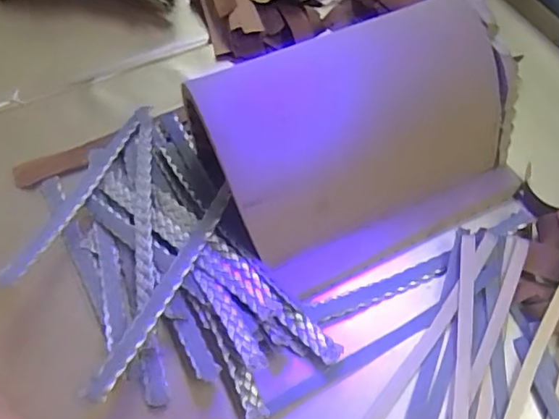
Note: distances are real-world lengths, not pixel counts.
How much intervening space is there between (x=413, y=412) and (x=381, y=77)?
216mm

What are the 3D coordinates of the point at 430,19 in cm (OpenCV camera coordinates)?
(10.1, -12.6, 34.8)

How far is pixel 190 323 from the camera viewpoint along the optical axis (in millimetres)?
351

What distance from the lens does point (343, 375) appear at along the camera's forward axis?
1.094 feet

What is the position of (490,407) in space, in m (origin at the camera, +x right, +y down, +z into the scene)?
(0.125, 0.116, 0.309)

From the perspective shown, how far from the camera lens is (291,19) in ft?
1.58

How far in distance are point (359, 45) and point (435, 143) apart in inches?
3.57

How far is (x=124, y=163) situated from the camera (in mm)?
438

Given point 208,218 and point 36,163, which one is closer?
point 208,218

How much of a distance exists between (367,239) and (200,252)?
110mm

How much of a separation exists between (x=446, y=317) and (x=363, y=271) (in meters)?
0.06

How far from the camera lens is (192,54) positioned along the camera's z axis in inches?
19.89

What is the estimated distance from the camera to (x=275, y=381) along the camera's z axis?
333 millimetres

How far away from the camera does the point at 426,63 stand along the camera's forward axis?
1.186 ft

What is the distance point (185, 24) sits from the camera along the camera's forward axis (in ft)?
1.77

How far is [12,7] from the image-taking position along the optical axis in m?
0.57

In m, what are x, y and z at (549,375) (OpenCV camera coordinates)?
(0.165, 0.100, 0.314)

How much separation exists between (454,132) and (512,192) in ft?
0.21

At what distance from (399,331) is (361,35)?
0.19m
